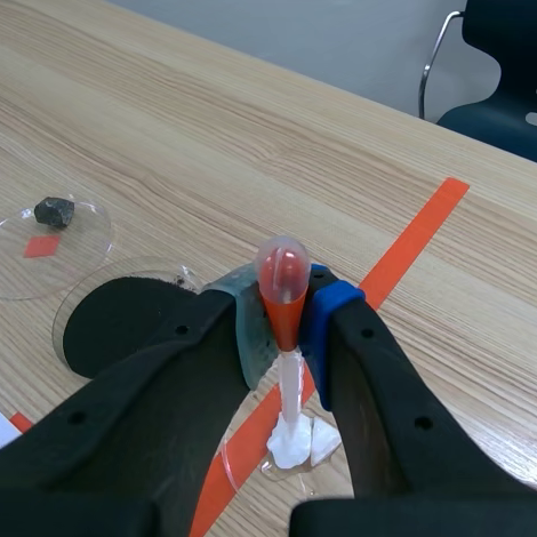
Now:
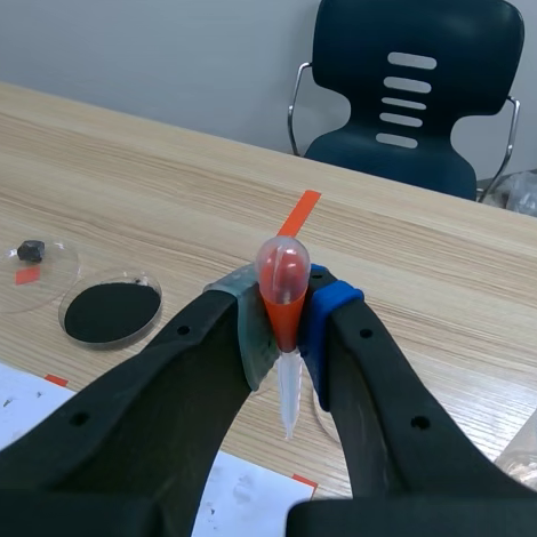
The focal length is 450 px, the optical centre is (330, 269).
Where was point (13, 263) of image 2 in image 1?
[29, 225]
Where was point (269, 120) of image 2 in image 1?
[396, 82]
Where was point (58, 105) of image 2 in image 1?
[147, 29]
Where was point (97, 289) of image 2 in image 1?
[122, 283]
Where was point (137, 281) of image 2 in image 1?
[180, 281]
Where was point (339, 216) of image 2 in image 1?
[495, 225]
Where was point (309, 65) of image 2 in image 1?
[459, 15]
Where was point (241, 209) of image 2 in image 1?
[348, 193]
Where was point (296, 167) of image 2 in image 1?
[435, 141]
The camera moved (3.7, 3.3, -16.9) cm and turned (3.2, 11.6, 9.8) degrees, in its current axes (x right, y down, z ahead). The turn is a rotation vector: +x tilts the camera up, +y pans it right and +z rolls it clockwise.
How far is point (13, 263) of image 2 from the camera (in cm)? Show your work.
Same point in image 1: (29, 225)
Lens distortion: too large to triangulate
Depth ≈ 44.0 cm
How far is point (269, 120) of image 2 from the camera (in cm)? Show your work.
Same point in image 1: (396, 82)
Lens distortion: small
Without the rotation = (396, 82) rotated by (-3.2, -11.6, -9.8) degrees = (275, 111)
Shift in y = 111 − 120 = -9 px, too small to triangulate
Depth ≈ 119.0 cm
